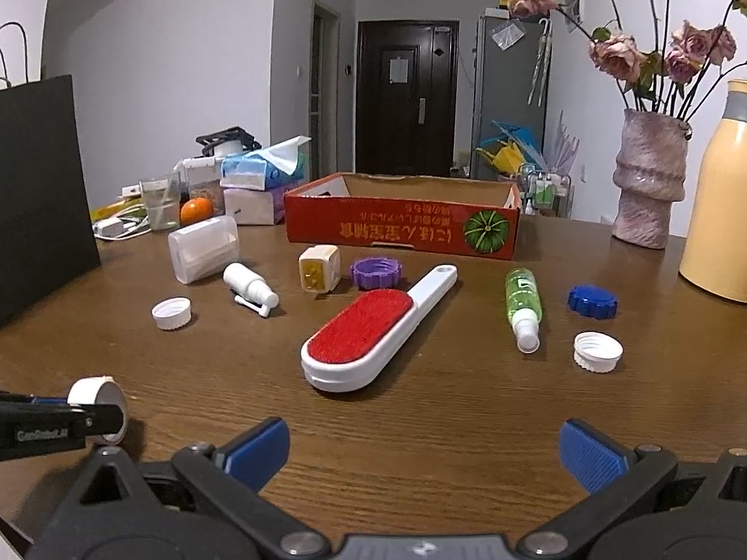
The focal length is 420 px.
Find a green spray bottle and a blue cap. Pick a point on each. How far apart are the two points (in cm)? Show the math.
Green spray bottle: pixel (521, 300), depth ≈ 36.3 cm
Blue cap: pixel (593, 301), depth ≈ 39.5 cm
Gap across the image ≈ 8.3 cm
Depth gap = 39.5 − 36.3 = 3.2 cm
Total distance = √(gap across the image² + depth gap²) = √(8.3² + 3.2²) = 8.9 cm
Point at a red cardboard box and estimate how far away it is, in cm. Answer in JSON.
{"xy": [403, 225], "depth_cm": 53.5}
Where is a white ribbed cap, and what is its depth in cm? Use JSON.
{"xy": [597, 352], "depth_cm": 31.3}
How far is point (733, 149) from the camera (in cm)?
40.3
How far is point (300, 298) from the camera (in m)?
0.413
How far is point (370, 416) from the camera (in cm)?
26.4
